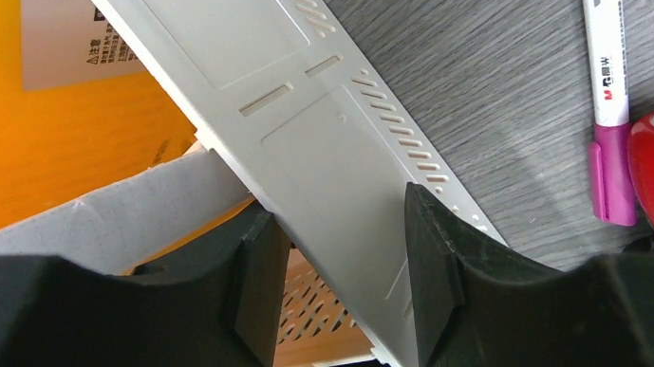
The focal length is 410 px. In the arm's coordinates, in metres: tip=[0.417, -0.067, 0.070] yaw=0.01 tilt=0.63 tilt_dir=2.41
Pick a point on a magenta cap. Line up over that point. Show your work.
Magenta cap: at (613, 200)
Where the gripper would land: (397, 135)
Offset right in the image ≈ 0.088 m
Offset up in the image ≈ -0.001 m
Image right, in the arm's axes = (cos(yaw), sin(yaw)) = (cos(0.01), sin(0.01)) = (1.000, 0.010)
Image up, in the arm's axes = (-sin(yaw), cos(yaw)) = (-0.010, 1.000)
Move = offset right · image right + offset up · image up = 0.088 · (1.000, 0.010) + (-0.001) · (-0.010, 1.000) = (0.088, 0.000) m
New position = tip + move = (0.417, -0.067) + (0.088, 0.000) = (0.505, -0.067) m
Length of the move = √(0.088² + 0.000²) = 0.088 m
Lined up already (within 0.02 m)? 0.088 ≥ 0.02, so no
